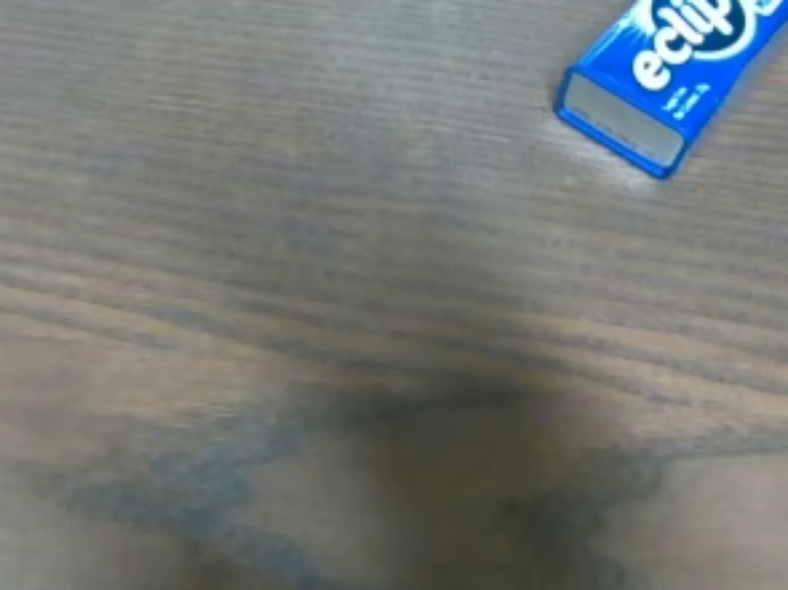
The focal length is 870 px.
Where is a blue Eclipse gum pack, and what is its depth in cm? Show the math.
Location: (645, 92)
Edges: (639, 0), (737, 78)
Span in the image = sqrt((737 - 639)^2 + (78 - 0)^2) = 125 px
Actual span ≈ 3.4 cm
Distance from the camera = focal length * actual span / span in the image = 870 * 3.4 / 125 = 23.7 cm
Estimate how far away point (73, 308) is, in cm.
22.6
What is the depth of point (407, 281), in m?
0.229
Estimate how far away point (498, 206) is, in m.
0.238
